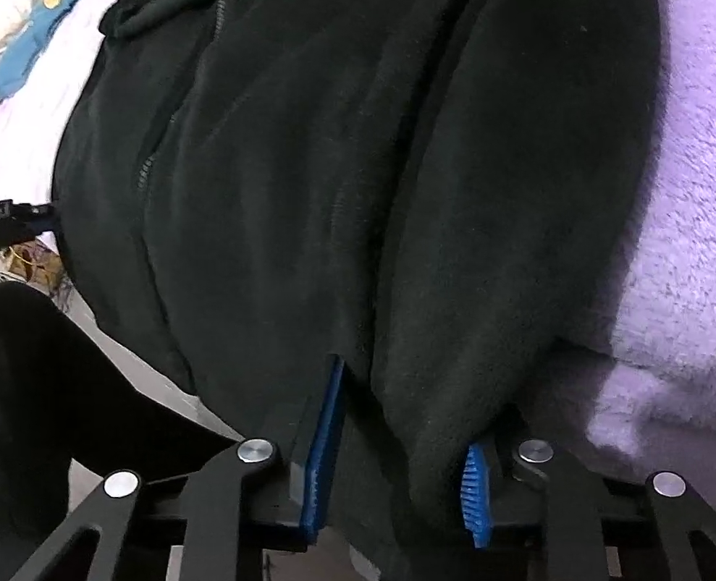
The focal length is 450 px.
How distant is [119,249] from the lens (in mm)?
280

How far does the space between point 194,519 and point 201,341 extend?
0.18 metres

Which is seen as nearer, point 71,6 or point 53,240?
point 53,240

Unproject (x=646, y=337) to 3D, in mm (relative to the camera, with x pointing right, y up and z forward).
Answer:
(66, -12, 87)

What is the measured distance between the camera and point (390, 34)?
0.15 m

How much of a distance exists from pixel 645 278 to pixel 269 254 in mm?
130

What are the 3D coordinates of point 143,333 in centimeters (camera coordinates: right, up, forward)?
(-15.9, -3.3, 30.3)

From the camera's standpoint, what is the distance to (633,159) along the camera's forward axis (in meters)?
0.09

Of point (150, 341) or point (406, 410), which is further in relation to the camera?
point (150, 341)

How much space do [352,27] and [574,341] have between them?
0.15 meters

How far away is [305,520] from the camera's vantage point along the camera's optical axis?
69 millimetres

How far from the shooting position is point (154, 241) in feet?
0.78

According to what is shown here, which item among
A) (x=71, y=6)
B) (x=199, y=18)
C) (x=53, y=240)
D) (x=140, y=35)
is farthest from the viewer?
(x=71, y=6)

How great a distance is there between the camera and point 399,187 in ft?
0.41

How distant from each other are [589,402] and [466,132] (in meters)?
0.07

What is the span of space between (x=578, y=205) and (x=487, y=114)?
3.3 cm

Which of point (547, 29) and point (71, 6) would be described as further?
point (71, 6)

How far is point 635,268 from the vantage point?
8.7cm

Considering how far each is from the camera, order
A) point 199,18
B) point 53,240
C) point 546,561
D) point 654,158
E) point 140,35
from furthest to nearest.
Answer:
1. point 53,240
2. point 140,35
3. point 199,18
4. point 654,158
5. point 546,561

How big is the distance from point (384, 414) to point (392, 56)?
0.369 ft

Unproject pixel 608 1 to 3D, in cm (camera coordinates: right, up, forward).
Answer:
(6.9, 8.1, 9.1)

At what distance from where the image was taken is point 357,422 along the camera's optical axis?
130 mm

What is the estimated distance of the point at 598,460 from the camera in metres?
0.10
